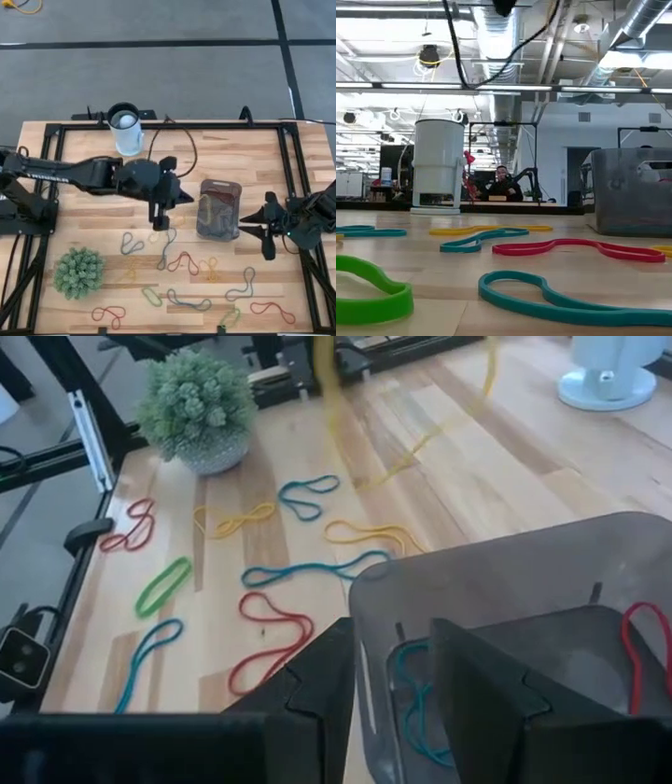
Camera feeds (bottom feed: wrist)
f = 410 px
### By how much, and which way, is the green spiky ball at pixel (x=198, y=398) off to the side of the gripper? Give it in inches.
7.3 inches left

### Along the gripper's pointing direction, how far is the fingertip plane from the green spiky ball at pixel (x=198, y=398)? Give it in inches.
15.3 inches

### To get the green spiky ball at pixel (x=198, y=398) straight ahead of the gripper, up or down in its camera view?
Up

